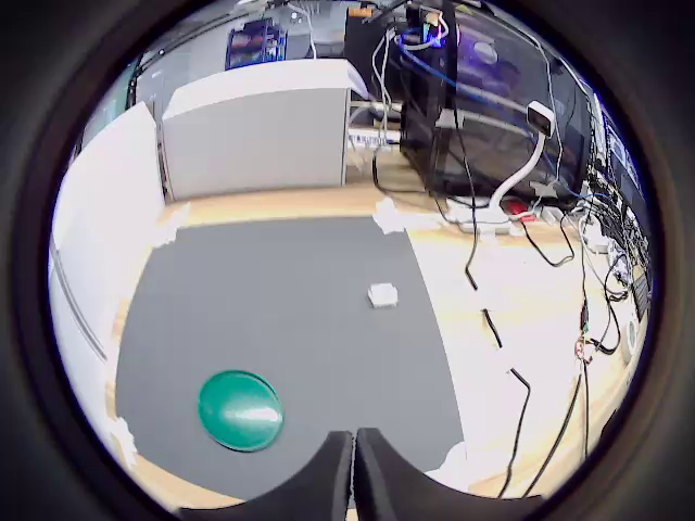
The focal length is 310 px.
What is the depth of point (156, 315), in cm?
29.3
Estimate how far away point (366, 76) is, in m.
0.487
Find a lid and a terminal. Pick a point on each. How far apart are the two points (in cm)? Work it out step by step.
Lid: at (240, 408), depth ≈ 22.8 cm
Terminal: at (382, 293), depth ≈ 33.0 cm
Offset in the image plane ≈ 16.5 cm
Depth offset = 33.0 - 22.8 = 10.2 cm
Distance = sqrt(offset in the image plane^2 + depth offset^2) = sqrt(16.5^2 + 10.2^2) = 19.4 cm
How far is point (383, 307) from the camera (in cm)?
32.6
